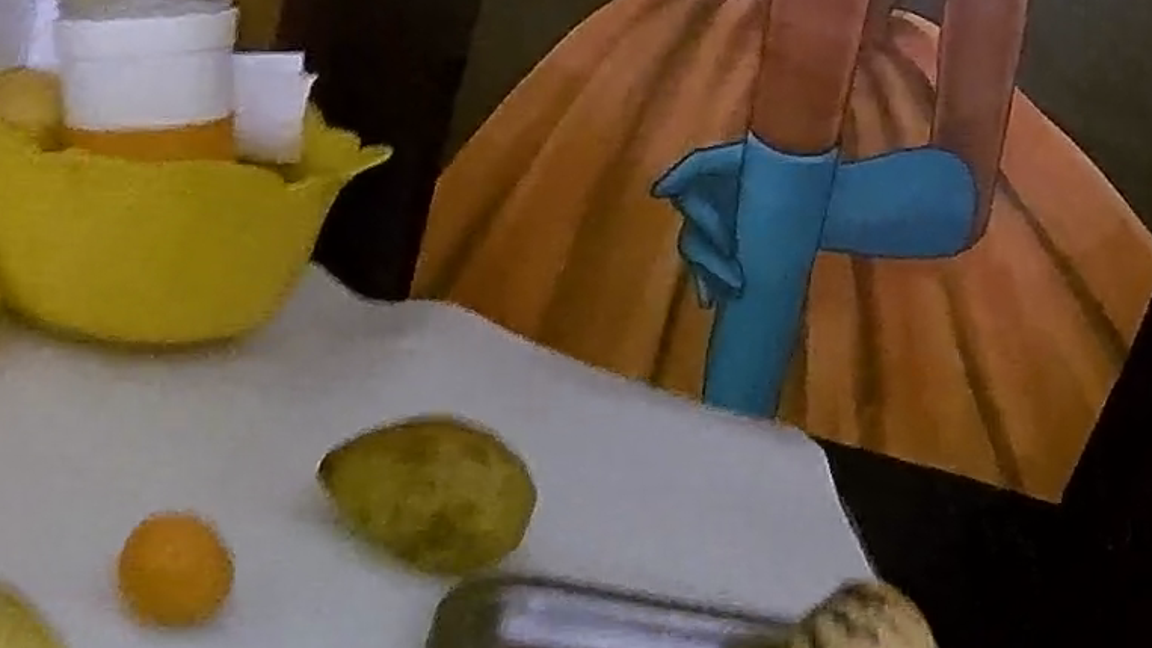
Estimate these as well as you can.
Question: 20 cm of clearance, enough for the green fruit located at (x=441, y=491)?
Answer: Yes

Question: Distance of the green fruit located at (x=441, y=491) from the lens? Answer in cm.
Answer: The camera is 37.4 cm from the green fruit located at (x=441, y=491).

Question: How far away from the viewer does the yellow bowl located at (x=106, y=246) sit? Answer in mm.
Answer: I'd estimate 445 mm.

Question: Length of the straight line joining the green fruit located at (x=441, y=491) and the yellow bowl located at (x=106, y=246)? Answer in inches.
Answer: They're about 7.2 in apart.

